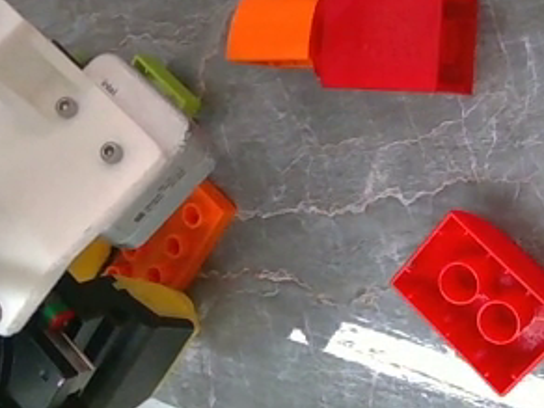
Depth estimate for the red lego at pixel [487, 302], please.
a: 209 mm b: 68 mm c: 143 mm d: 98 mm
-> a: 209 mm
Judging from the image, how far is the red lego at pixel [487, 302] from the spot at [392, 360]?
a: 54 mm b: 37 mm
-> a: 54 mm
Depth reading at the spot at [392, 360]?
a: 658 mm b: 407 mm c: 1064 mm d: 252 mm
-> d: 252 mm
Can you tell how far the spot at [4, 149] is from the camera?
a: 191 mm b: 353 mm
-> a: 191 mm
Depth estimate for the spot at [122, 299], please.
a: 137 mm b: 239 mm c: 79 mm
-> b: 239 mm
